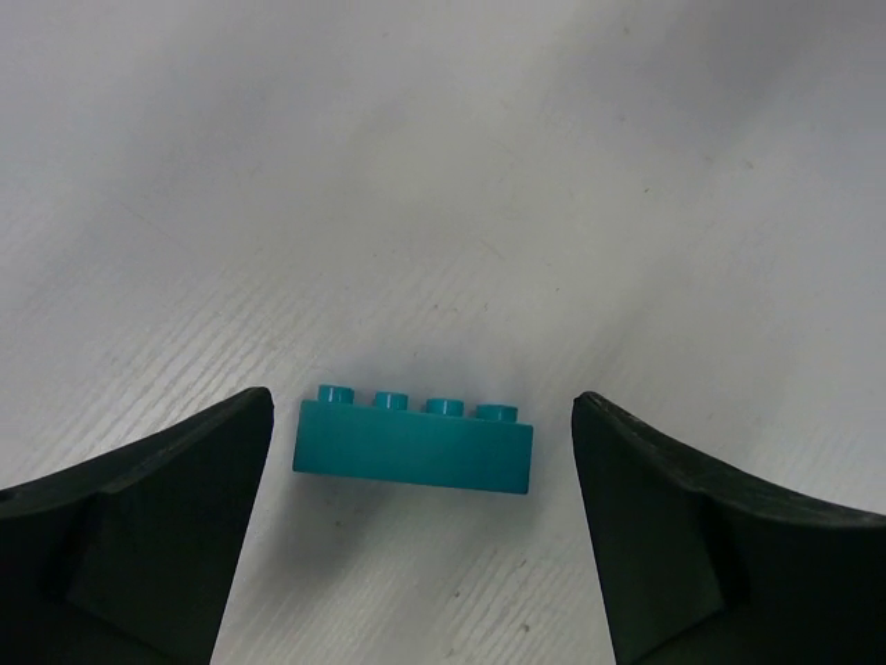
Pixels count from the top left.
Prompt: length the teal-blue lego please
In millimetres, please. Format: JSON
Response: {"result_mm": 68}

Prompt: Quick one: is the teal-blue lego under 8.7 mm wide? Format: JSON
Response: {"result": false}

Prompt: If I'm looking through this camera, how far away is the teal-blue lego? In millimetres, please. Format: JSON
Response: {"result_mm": 156}

